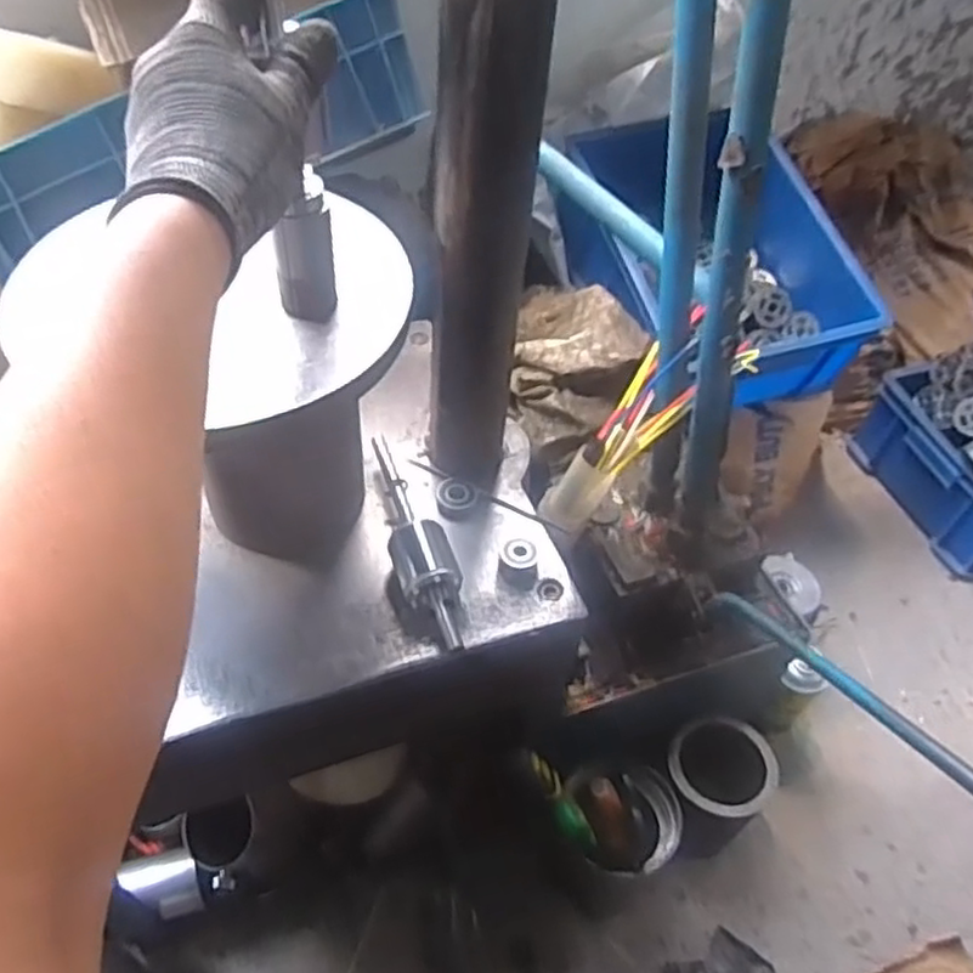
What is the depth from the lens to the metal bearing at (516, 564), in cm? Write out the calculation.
Edge pixels: (520, 538), (520, 591)
True span parallel to the image plane ≈ 4.2 cm
Apparent span = 591 − 538 = 53 px
Focal length ≈ 830 px
Depth = focal length × true span / apparent span = 830 × 4.2 / 53 = 65.8 cm
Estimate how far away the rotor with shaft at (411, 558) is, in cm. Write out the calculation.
Edge pixels: (378, 436), (453, 652)
True span parallel to the image plane ≈ 18.1 cm
Apparent span = √((453 − 378)² + (652 − 436)²) = 229 px
Depth = focal length × true span / apparent span = 830 × 18.1 / 229 = 65.6 cm
